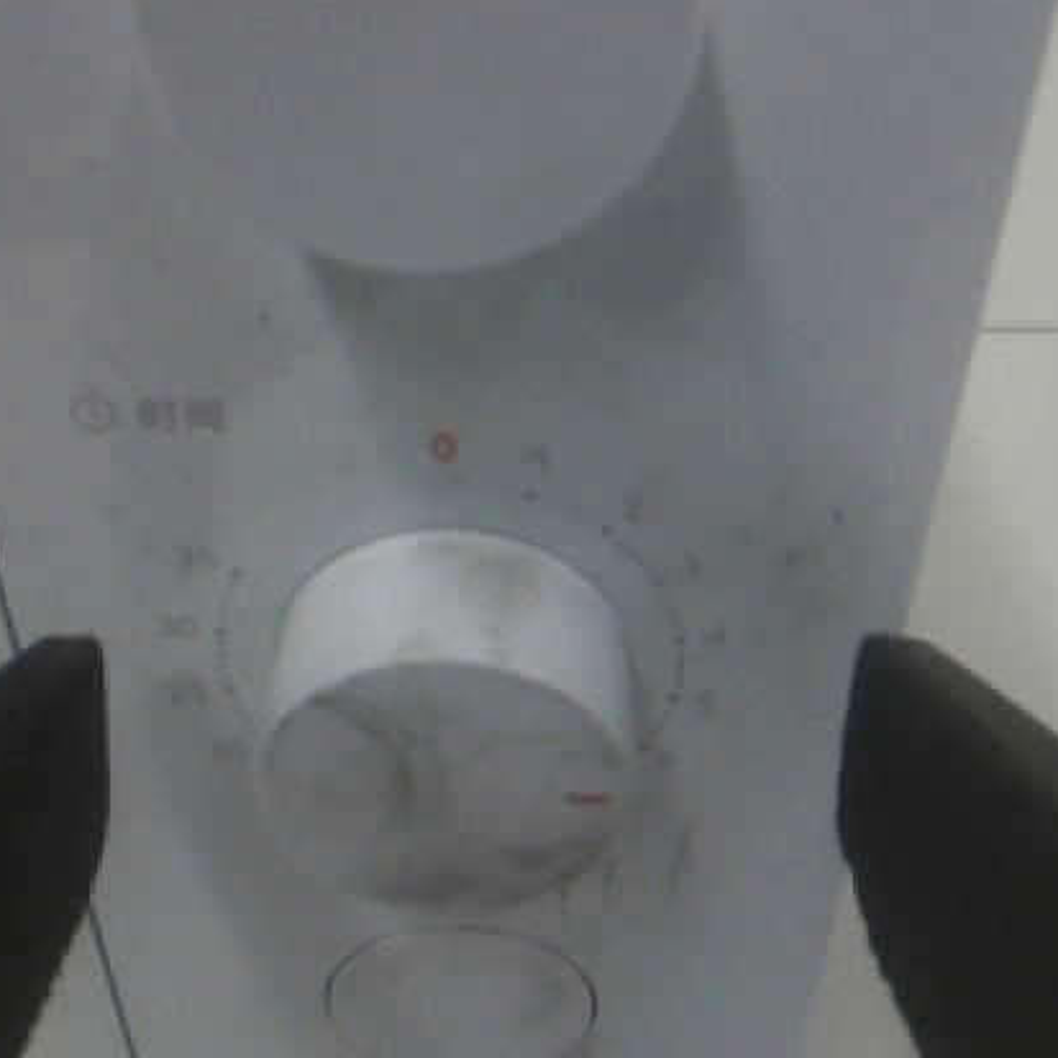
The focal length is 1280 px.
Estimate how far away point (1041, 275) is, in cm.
43.1
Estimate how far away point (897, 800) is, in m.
0.108
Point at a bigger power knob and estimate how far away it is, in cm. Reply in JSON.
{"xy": [418, 32], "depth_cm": 8.2}
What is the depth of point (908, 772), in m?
0.106
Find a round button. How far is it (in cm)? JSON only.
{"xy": [462, 997], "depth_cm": 16.8}
